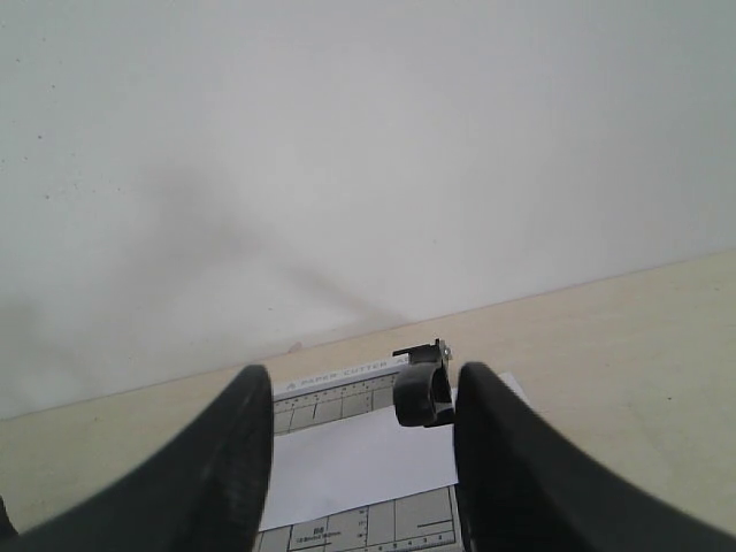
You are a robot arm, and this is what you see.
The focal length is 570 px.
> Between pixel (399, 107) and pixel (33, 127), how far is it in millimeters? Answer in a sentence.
The real-world distance between pixel (33, 127) and pixel (399, 107) is approximately 395 mm.
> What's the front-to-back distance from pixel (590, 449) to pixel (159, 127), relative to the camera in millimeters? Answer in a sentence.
The depth of pixel (159, 127) exceeds that of pixel (590, 449) by 166 mm.
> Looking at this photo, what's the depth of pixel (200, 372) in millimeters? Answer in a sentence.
The depth of pixel (200, 372) is 751 mm.
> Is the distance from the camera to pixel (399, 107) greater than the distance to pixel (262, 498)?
yep
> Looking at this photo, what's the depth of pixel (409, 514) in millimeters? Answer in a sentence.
The camera sees pixel (409, 514) at a depth of 397 mm.
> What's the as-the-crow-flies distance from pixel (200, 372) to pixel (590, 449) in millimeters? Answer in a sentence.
The real-world distance between pixel (200, 372) and pixel (590, 449) is approximately 498 mm.
